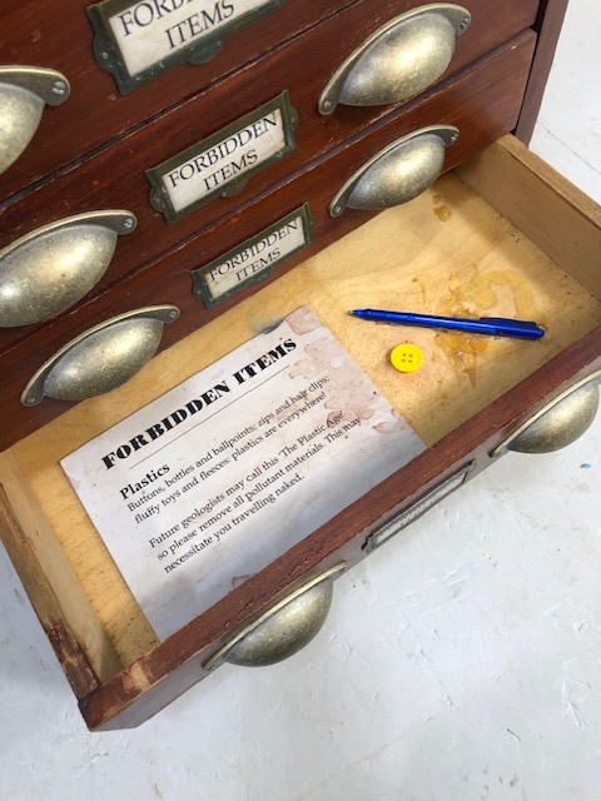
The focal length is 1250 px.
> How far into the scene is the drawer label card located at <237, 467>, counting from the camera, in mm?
From where the picture was taken, the drawer label card located at <237, 467> is about 828 millimeters away.
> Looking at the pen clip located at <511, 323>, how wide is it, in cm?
The breadth of the pen clip located at <511, 323> is about 0.4 centimeters.
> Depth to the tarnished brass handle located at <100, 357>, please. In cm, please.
The estimated depth of the tarnished brass handle located at <100, 357> from the camera is 74.9 centimeters.
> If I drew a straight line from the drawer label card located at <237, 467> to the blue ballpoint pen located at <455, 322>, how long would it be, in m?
The real-world distance between the drawer label card located at <237, 467> and the blue ballpoint pen located at <455, 322> is approximately 0.179 meters.
